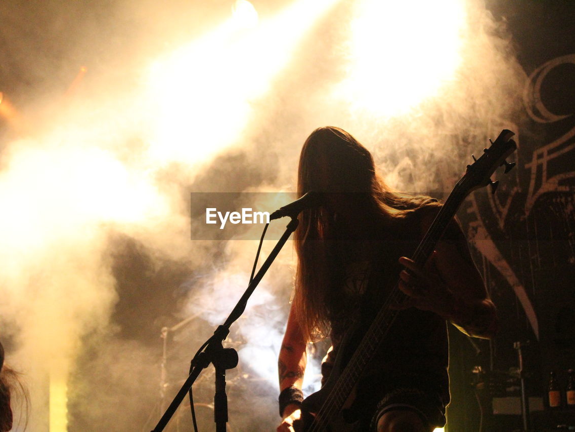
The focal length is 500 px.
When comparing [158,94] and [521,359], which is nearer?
[521,359]

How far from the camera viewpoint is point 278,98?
15.1ft

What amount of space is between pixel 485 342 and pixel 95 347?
349 centimetres

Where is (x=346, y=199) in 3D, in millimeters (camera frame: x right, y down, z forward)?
(225, -64, 1922)

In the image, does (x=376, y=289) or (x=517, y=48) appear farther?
(x=517, y=48)

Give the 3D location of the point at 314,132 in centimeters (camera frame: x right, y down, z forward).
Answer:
(11, -34, 206)

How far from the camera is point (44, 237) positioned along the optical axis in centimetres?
431

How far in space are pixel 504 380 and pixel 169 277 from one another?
10.4ft

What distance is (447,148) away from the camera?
13.6 ft

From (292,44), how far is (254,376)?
3.05 metres

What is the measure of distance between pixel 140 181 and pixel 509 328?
11.0 ft

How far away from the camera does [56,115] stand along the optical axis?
4274 millimetres

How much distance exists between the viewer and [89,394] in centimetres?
484

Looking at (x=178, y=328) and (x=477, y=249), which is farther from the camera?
(x=178, y=328)

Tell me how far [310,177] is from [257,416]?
332 centimetres

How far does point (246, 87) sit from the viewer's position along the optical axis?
453cm

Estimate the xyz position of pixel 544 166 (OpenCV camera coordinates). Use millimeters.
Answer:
(1916, -370, 3761)

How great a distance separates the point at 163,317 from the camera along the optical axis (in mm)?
5153

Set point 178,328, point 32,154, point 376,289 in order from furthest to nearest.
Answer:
1. point 178,328
2. point 32,154
3. point 376,289

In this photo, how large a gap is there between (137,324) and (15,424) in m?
1.38

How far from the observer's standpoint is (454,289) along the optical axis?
1.44m

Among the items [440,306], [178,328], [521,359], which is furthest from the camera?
[178,328]

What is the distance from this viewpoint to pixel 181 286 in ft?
16.6
